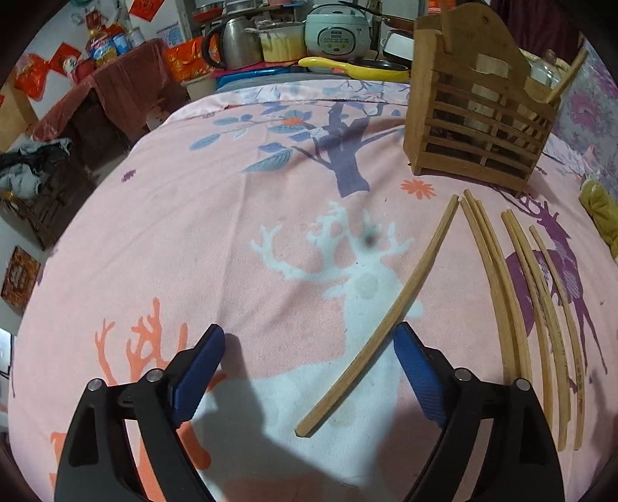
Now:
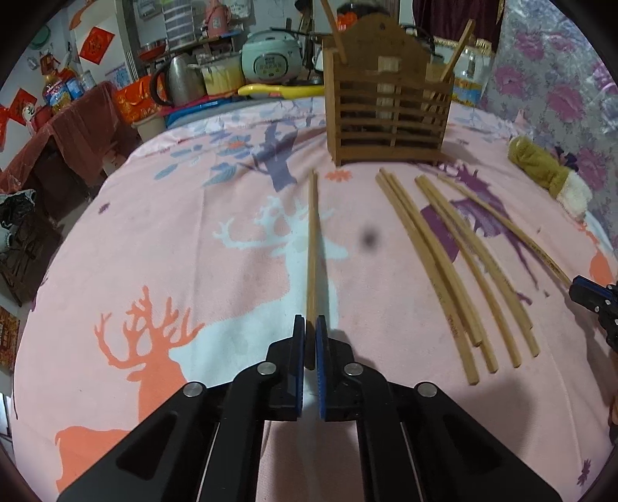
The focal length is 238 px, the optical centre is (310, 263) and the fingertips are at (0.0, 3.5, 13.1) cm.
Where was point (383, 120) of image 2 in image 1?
[478, 132]
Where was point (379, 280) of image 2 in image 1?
[450, 353]
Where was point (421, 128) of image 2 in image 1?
[515, 151]
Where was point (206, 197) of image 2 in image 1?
[248, 187]
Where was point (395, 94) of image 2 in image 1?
[498, 104]
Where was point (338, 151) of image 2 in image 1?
[421, 156]
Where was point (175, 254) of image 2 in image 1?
[198, 263]
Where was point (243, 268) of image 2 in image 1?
[285, 307]
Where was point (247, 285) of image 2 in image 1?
[287, 332]
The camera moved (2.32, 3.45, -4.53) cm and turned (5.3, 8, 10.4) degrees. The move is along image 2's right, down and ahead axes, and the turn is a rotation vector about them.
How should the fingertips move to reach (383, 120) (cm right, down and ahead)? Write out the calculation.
Match in image 1: (478, 132)
Lens distortion: too large to triangulate
Depth by eye ≈ 21.8 cm
Right of the camera ≈ 8.0 cm
Down from the camera ≈ -15.7 cm
From the fingertips = (right, down, depth) - fingertips = (8.0, -15.7, 21.8) - (0.0, 3.5, 13.1) = (8.0, -19.2, 8.7) cm
Is that point where the fingertips would close? no
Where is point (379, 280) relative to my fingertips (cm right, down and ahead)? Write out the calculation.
Match in image 1: (450, 353)
Lens distortion: too large to triangulate
Depth by eye ≈ 15.6 cm
Right of the camera ≈ 4.7 cm
Down from the camera ≈ 1.2 cm
From the fingertips = (right, down, depth) - fingertips = (4.7, 1.2, 15.6) - (0.0, 3.5, 13.1) = (4.7, -2.3, 2.5) cm
Is that point where the fingertips would close? no
